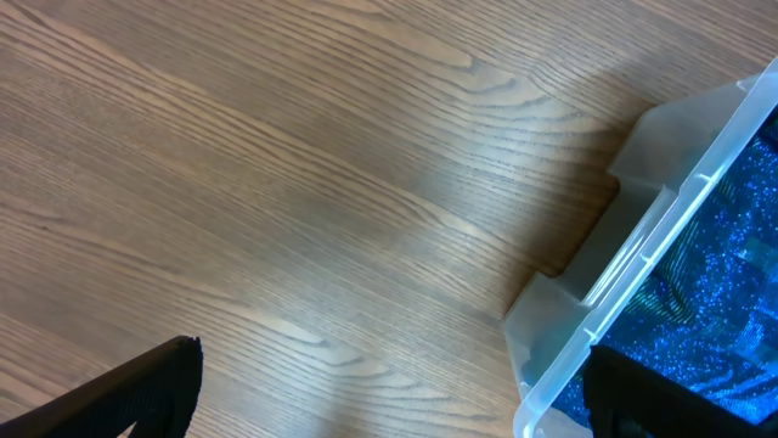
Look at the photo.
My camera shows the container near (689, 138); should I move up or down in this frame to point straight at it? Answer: up
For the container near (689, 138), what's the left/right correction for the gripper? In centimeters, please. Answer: 18.4 centimetres right
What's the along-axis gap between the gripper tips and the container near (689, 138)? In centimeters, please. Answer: roughly 16.8 centimetres
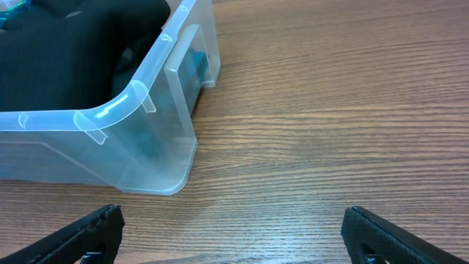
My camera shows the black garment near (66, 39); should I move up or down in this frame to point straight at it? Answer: up
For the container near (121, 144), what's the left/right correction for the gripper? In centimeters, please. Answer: 8.2 centimetres left
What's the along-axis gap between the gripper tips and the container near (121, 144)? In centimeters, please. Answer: roughly 8.1 centimetres
